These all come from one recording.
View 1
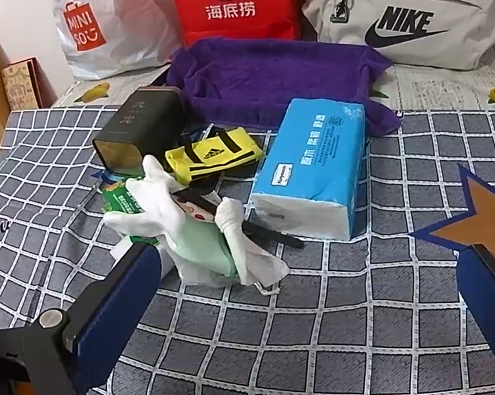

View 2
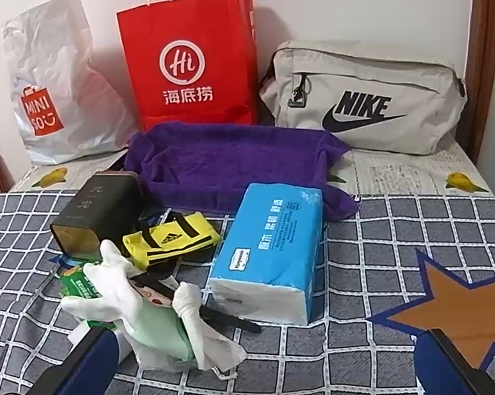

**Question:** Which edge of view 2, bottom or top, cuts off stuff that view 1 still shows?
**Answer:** Bottom.

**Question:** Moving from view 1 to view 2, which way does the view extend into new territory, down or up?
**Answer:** Up.

